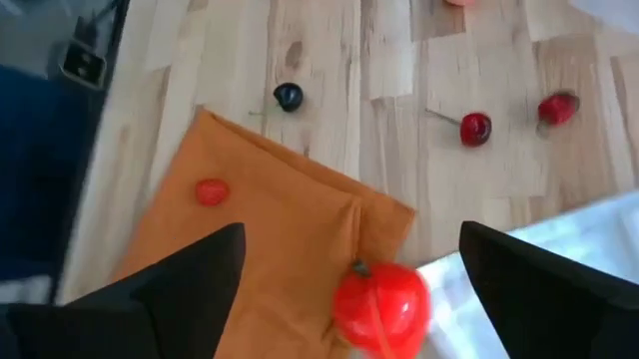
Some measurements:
I'd like the distance from the camera to pixel (129,241).
32.1 cm
How much is the distance from pixel (129,241) to pixel (192,336)?
29.9 cm
How far into the scene is pixel (364,302), counting from the camera?
18.5 cm
What distance separates pixel (364,302) from pixel (88,211)?
32.8 cm
Is pixel (164,280) less than 5 cm out from the lens?
No
Work out how far pixel (188,147) is from the camera's viewpoint.
32.1 cm
Less than 60 cm between the lens and pixel (217,221)?
Yes
So which is further, pixel (88,211) or pixel (192,336)?
Pixel (88,211)
